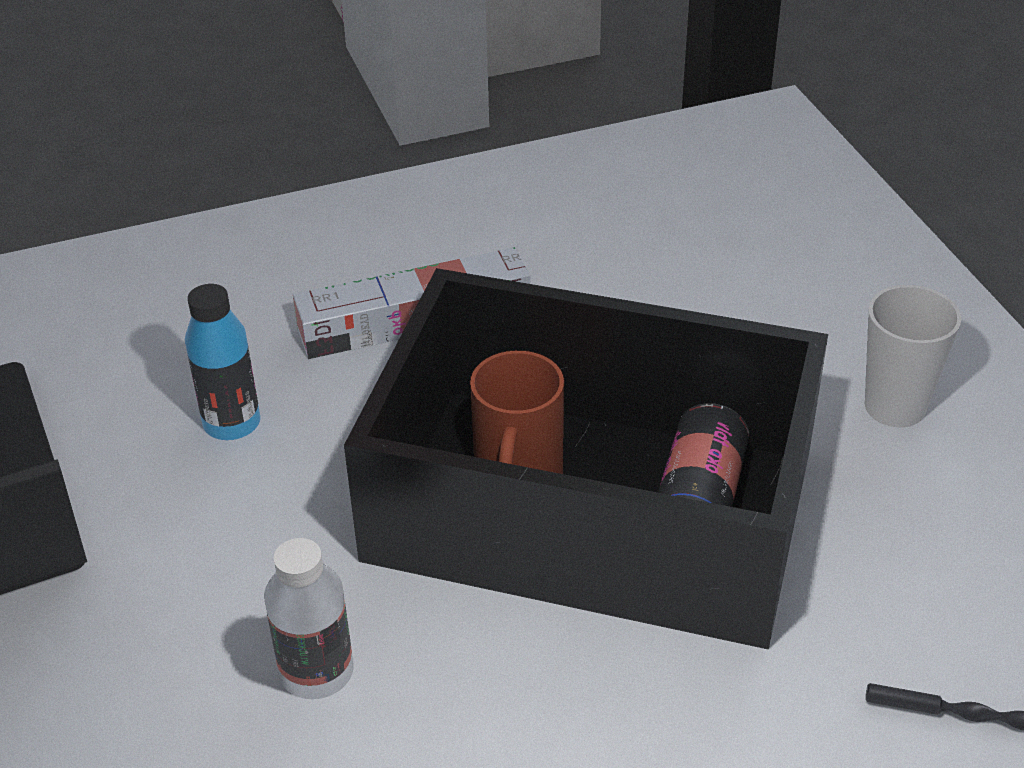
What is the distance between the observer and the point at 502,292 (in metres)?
1.16

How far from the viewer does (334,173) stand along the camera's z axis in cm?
274.2

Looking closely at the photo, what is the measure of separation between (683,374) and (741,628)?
211 millimetres

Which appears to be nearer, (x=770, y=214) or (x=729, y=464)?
(x=729, y=464)

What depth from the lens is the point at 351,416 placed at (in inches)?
48.44

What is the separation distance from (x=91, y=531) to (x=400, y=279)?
0.33 m

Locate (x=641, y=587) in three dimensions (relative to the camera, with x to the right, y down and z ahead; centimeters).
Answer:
(8.8, 13.9, 104.6)

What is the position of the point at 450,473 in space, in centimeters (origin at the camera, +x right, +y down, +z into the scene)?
(-4.1, 6.0, 102.4)

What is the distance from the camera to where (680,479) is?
3.513 ft

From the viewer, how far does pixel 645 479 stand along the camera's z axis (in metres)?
1.17

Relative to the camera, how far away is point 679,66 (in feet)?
9.82

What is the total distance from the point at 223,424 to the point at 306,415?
0.07m

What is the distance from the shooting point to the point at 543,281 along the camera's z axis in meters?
1.35

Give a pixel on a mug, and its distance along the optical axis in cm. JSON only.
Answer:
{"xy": [522, 428], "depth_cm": 109.7}

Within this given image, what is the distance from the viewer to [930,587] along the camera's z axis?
3.577 ft

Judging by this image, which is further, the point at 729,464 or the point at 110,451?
the point at 110,451

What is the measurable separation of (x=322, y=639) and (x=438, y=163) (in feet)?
2.08

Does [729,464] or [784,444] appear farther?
[784,444]
